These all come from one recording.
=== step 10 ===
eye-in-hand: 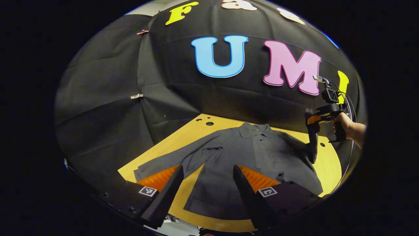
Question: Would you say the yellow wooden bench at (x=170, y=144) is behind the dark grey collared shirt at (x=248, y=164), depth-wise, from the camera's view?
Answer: yes

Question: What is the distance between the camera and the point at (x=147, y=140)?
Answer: about 74.1 cm

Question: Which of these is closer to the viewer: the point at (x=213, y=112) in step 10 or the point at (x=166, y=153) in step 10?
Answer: the point at (x=166, y=153) in step 10

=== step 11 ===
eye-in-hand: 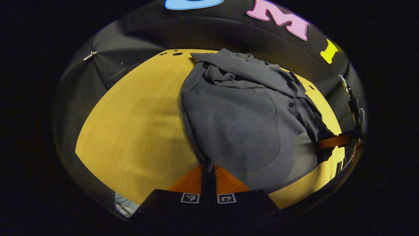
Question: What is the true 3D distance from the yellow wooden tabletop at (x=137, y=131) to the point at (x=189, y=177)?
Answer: about 13.6 cm

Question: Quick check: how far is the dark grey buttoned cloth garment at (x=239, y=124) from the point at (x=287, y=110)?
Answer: about 15.4 cm

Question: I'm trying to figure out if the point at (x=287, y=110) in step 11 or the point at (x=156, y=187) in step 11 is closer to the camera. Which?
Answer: the point at (x=156, y=187) in step 11

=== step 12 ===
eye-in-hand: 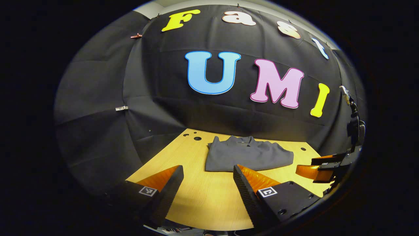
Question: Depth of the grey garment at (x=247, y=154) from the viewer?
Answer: about 53.7 cm

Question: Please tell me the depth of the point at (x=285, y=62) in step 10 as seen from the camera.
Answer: about 33.2 cm

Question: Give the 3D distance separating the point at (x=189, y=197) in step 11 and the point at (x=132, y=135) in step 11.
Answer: about 16.2 cm

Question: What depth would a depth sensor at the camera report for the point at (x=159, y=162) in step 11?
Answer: about 13.6 cm

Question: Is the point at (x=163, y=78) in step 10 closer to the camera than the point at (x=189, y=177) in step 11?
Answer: no

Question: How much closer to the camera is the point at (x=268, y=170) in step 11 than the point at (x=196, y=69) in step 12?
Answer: 44.5 cm

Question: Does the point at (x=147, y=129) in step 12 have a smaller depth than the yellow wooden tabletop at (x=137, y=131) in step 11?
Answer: no

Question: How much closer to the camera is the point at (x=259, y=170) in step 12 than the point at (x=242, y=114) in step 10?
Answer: 27.5 cm

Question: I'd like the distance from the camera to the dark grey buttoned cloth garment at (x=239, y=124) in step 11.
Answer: about 17.7 cm

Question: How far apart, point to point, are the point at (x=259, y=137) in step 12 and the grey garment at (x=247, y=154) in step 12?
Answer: about 25.3 cm

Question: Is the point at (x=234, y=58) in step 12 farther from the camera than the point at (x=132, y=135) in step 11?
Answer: yes

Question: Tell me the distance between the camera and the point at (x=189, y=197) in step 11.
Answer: about 6.3 cm

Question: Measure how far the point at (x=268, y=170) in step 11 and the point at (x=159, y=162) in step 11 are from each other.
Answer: about 17.1 cm

